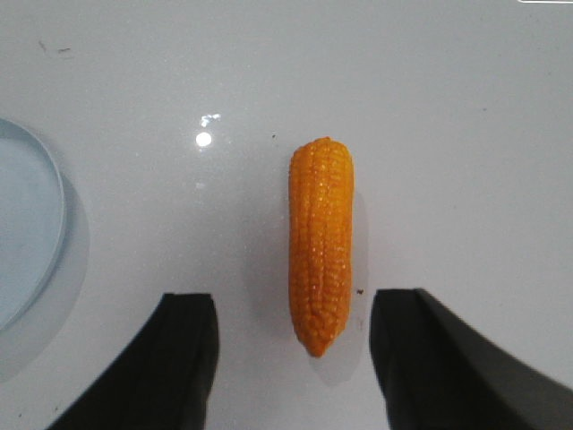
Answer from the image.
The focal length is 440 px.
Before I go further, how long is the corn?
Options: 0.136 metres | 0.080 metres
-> 0.136 metres
